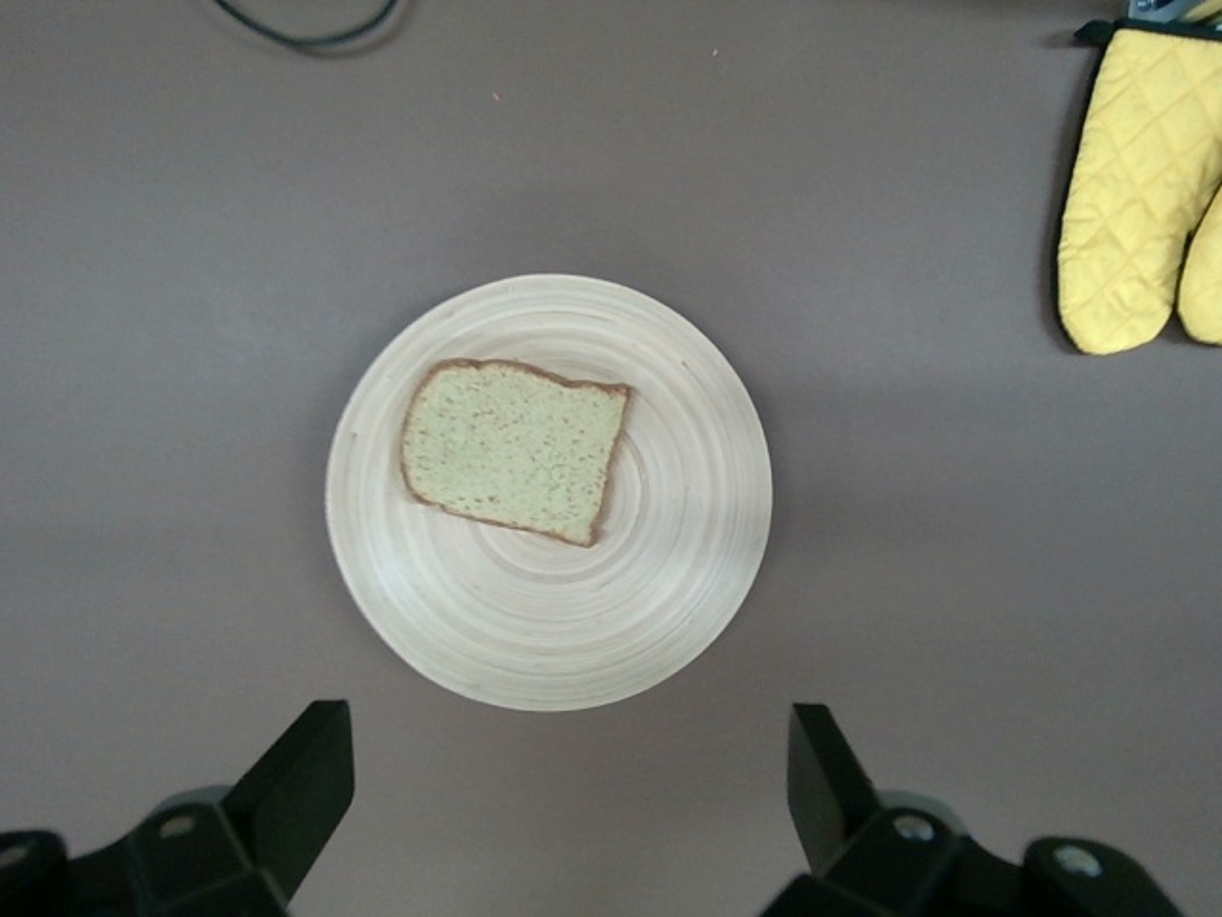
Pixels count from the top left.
Q1. Would the plate at (516, 619) go between two walls 5 inches apart? True or false?
A1. false

